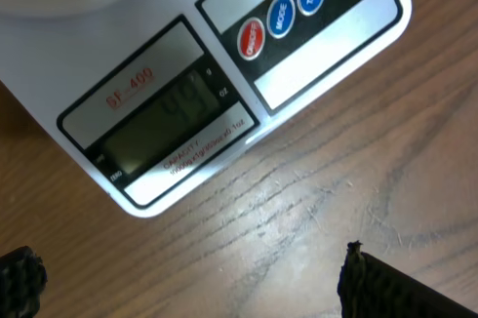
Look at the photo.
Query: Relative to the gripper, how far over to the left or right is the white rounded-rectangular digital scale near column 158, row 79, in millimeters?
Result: 14 mm left
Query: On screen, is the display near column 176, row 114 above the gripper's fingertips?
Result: yes
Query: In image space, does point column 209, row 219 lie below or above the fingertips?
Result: above
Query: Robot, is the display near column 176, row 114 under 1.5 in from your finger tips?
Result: no
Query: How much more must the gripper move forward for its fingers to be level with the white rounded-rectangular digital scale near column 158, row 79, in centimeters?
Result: 6.0 cm
